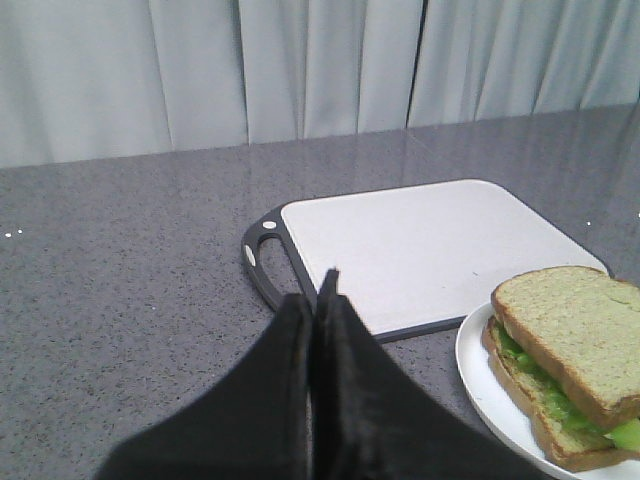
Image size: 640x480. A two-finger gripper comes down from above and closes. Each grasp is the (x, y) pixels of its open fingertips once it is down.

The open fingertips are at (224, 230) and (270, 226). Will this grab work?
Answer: No

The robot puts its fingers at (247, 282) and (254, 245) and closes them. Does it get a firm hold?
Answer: No

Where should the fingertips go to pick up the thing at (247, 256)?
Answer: [[232, 261], [267, 258]]

